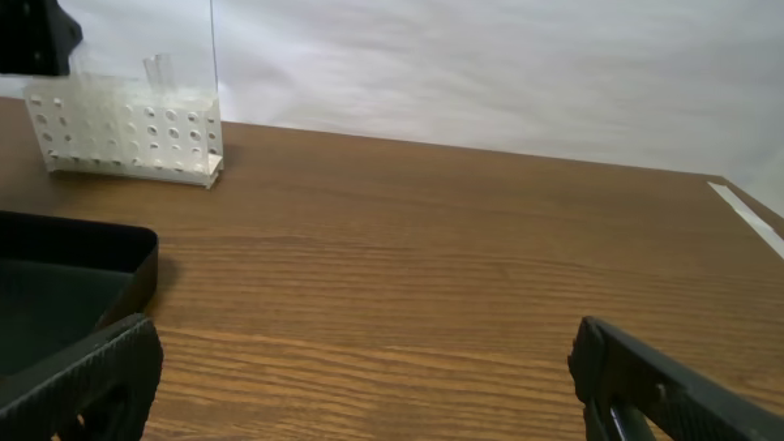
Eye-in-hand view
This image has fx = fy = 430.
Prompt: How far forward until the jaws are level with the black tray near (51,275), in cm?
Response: 19.0cm.

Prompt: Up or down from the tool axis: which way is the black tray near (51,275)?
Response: Down.

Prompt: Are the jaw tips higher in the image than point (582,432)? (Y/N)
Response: Y.

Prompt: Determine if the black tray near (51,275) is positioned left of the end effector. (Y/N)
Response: Y.

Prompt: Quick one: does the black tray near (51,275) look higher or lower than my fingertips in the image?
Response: Higher.

